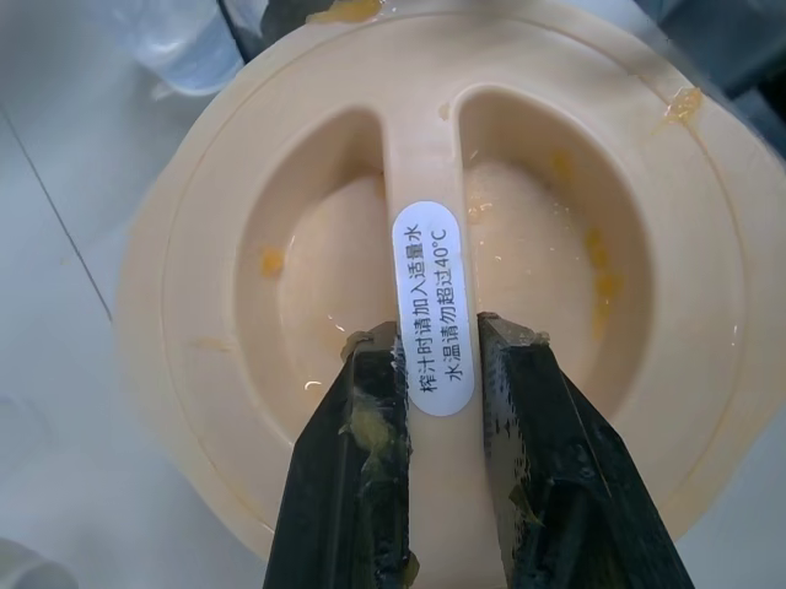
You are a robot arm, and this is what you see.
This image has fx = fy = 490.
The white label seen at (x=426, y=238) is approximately 1.3 cm in width.
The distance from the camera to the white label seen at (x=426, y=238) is 9.8 cm.
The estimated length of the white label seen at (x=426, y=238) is 4.3 cm.
